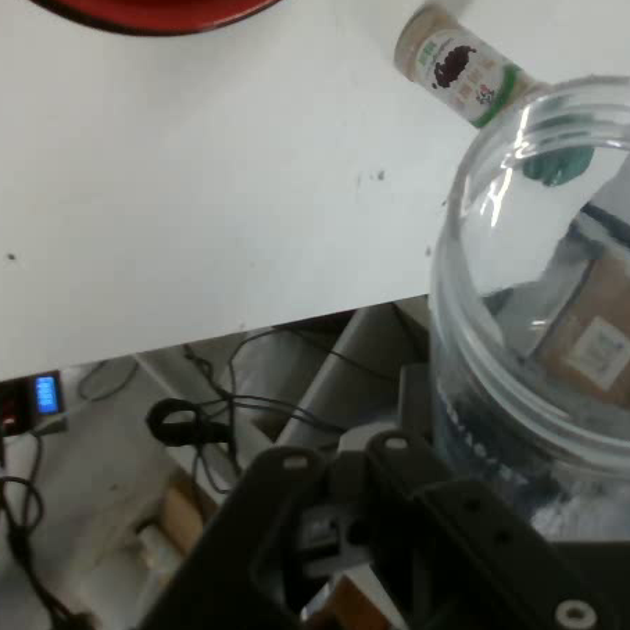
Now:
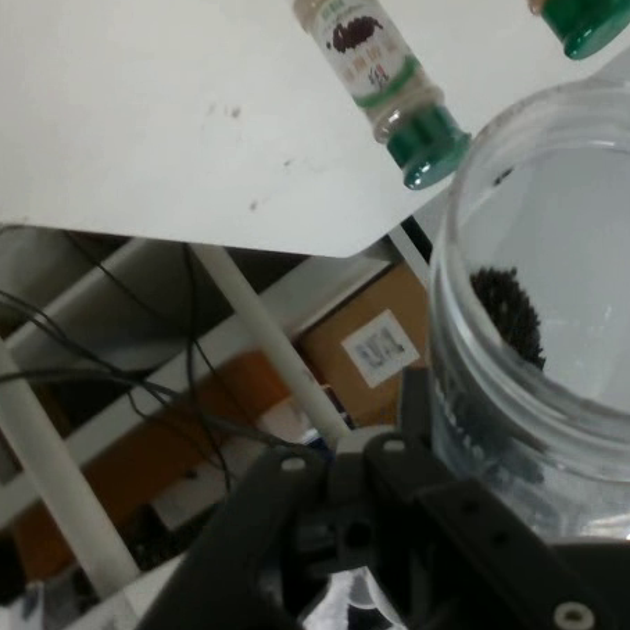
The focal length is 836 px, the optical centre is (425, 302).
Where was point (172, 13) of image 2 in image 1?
[294, 111]
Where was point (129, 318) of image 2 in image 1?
[371, 390]
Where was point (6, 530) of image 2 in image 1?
[326, 609]
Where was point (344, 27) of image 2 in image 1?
[442, 63]
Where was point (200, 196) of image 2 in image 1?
[377, 258]
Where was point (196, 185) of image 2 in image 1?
[370, 250]
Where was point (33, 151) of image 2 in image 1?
[227, 266]
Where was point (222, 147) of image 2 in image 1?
[380, 209]
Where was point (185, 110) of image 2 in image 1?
[336, 188]
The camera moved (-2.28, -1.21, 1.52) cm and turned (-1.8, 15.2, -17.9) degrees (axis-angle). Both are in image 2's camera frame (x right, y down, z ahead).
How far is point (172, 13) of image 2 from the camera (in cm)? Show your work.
Match in image 1: (294, 111)
Lens distortion: small
Without the rotation = (294, 111) rotated by (1.8, -15.2, 17.9) degrees = (130, -1)
Shift in x = 130 - 172 = -42 px
Pixels from centre = 130 - 425 = -295 px
Depth = (focal length * move right - pixels from centre * move ahead) / shift = (836 * (-2.28) - (-295) * 1.52) / (-42) = (-1906.08 - (-448.4)) / (-42) = -1457.68 / (-42) = 34.7 cm
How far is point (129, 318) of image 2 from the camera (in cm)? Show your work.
Match in image 1: (371, 390)
Lens distortion: small
Without the rotation = (371, 390) rotated by (1.8, -15.2, 17.9) degrees = (121, 310)
Shift in x = 121 - 129 = -8 px, too small to triangulate
Depth by eye ≈ 132.8 cm
